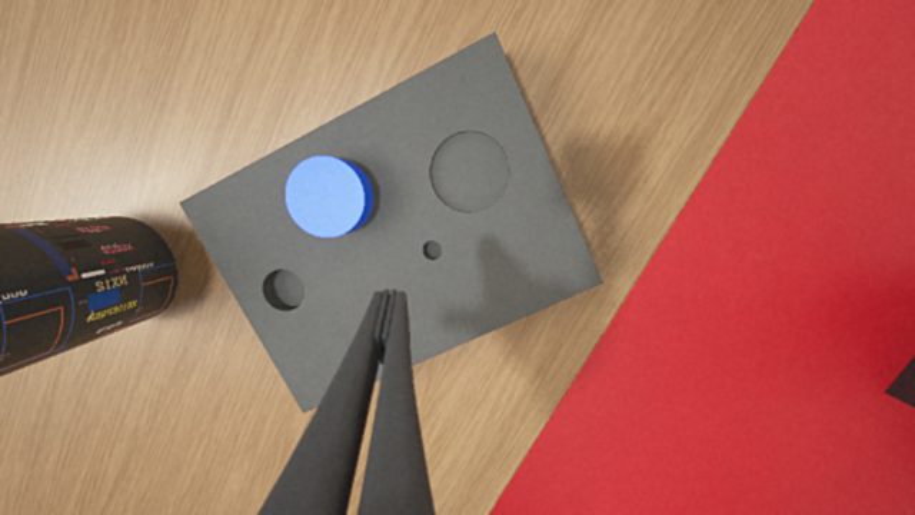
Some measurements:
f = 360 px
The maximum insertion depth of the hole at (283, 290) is 10 mm.
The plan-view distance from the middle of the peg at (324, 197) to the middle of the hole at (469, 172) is 75 mm.
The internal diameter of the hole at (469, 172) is 44 mm.
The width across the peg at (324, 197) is 41 mm.
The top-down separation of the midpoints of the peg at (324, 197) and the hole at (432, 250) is 61 mm.
